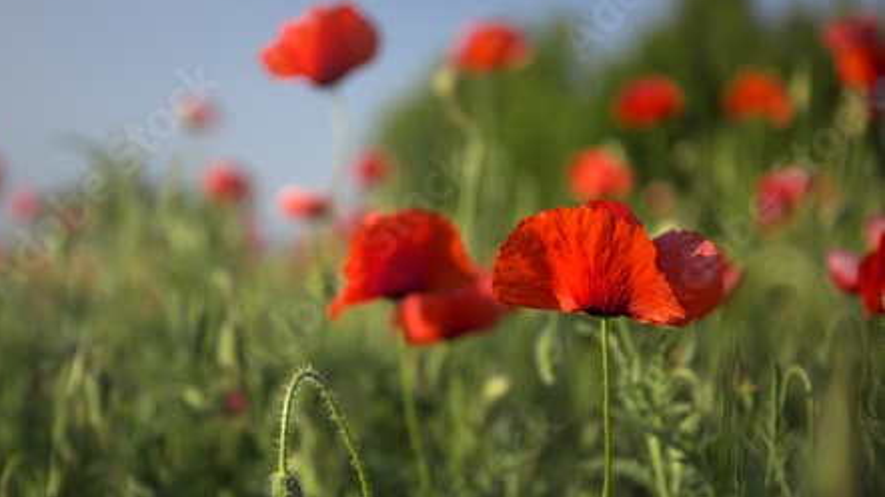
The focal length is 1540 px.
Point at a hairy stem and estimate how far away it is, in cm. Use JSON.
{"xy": [341, 427], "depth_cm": 45.5}
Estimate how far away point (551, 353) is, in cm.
62.9
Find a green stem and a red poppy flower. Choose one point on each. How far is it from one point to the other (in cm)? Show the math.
Green stem: at (605, 425), depth ≈ 45.9 cm
Red poppy flower: at (607, 267), depth ≈ 46.7 cm
Gap across the image ≈ 4.7 cm
Depth gap = 46.7 - 45.9 = 0.8 cm
Straight-line distance = √(gap across the image² + depth gap²) = √(4.7² + 0.8²) = 4.8 cm
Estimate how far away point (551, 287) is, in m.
0.478
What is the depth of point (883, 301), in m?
0.514
